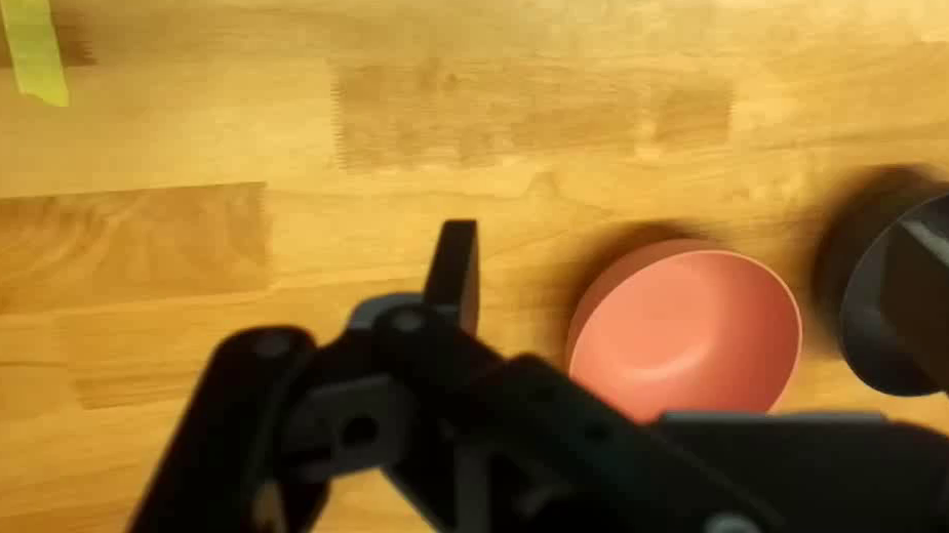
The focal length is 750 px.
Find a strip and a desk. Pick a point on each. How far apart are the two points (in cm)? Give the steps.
Strip: pixel (31, 26), depth ~ 42.1 cm
Desk: pixel (536, 11), depth ~ 48.0 cm
Offset across the image ~ 28.3 cm
Depth offset = 48.0 - 42.1 = 5.9 cm
Total distance = sqrt(offset across the image**2 + depth offset**2) = sqrt(28.3**2 + 5.9**2) = 28.9 cm
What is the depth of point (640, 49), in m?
0.502
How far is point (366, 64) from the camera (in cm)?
46.7
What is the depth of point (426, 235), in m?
0.510
